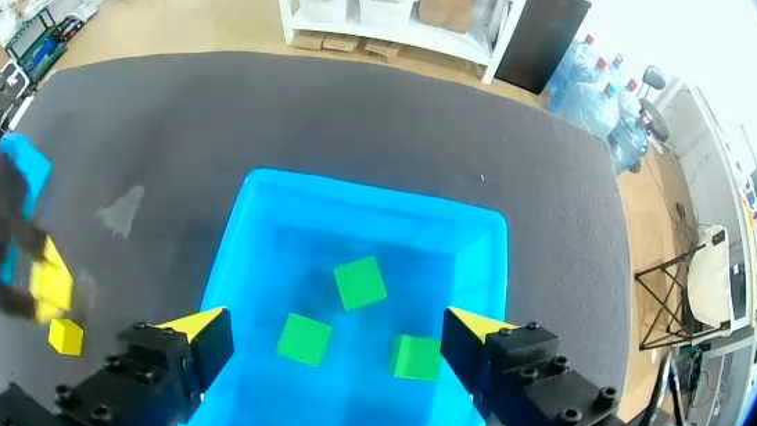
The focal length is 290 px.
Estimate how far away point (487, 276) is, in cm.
16.6
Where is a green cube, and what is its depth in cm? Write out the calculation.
Position in the image: (361, 285)
Edges: (338, 290), (380, 277)
Span in pixels = √((380 - 338)² + (290 - 277)²) = 44 px
Actual span ≈ 2.9 cm
Depth = focal length · actual span / span in pixels = 290 · 2.9 / 44 = 19.1 cm
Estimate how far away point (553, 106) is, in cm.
116.2
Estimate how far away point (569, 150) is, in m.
0.28
